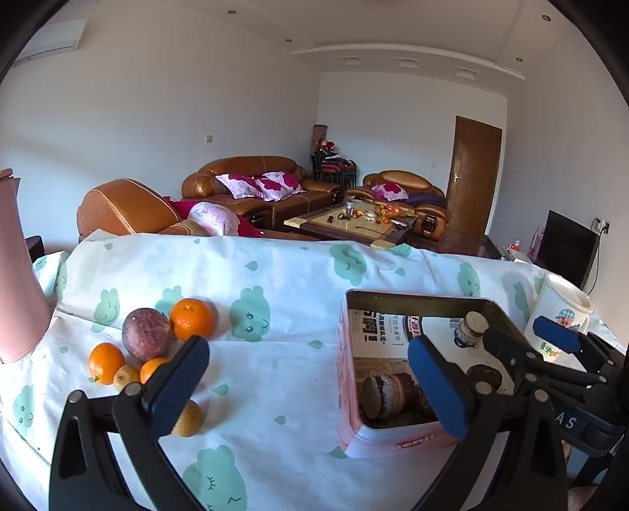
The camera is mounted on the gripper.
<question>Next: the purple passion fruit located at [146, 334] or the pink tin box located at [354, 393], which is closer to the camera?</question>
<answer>the pink tin box</answer>
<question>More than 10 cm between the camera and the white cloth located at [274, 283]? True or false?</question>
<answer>true</answer>
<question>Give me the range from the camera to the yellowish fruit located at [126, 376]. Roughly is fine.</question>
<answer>14 cm</answer>
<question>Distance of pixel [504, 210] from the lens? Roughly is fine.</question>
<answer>283 cm</answer>
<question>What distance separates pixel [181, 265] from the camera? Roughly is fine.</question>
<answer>26 cm</answer>
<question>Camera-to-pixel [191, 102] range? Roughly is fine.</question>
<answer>194 cm</answer>
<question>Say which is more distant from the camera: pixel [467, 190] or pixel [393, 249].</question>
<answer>pixel [467, 190]</answer>
